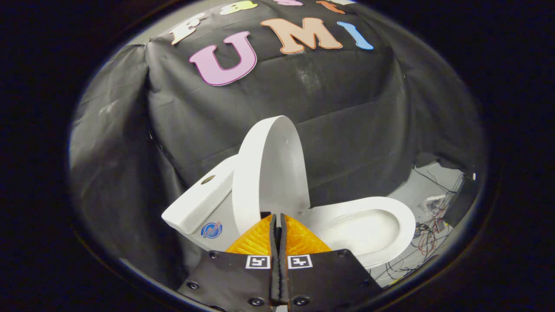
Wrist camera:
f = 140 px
**What distance separates the tank located at 197,201 from the camera? Use a full sentence.**
The range from the camera to the tank located at 197,201 is 22.4 cm.

**Find the distance between the small round sticker located at 211,229 and the seat located at 390,208. Use a full sentence.**
Measured in 3D, the distance from the small round sticker located at 211,229 to the seat located at 390,208 is 49.6 cm.

**depth from camera for the open bowl located at 368,229
Use a full sentence.**
The distance between the camera and the open bowl located at 368,229 comes out to 35.7 cm.

